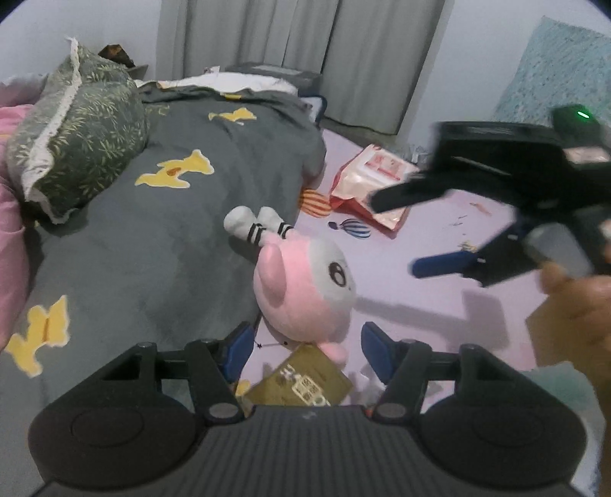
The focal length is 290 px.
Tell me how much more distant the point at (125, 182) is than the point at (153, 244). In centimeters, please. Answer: 5.2
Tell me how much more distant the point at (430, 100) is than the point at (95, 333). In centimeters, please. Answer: 152.3
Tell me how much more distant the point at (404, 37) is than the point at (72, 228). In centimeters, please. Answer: 128.8
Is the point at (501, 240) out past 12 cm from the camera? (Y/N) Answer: Y
